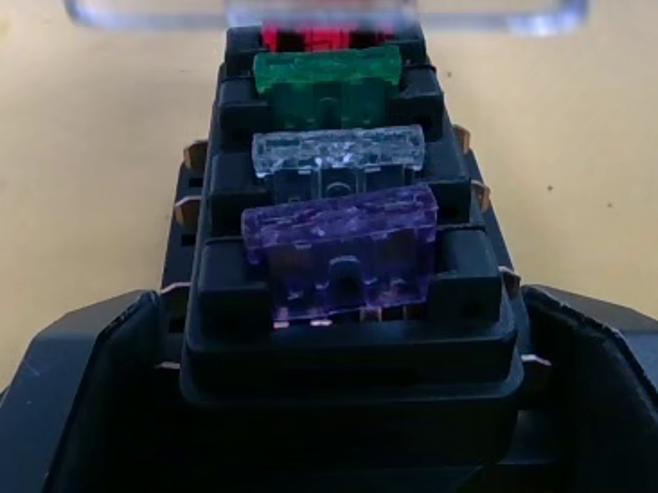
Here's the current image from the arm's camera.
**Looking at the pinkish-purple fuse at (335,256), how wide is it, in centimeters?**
My estimate is 1.4cm.

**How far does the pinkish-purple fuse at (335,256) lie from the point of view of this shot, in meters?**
I'd estimate 0.082m.

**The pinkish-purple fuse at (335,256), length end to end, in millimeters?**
Looks like 21mm.

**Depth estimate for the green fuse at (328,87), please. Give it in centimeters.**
It's roughly 11.0cm from the lens.

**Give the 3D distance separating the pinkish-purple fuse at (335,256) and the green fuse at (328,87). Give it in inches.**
They're about 1.5in apart.

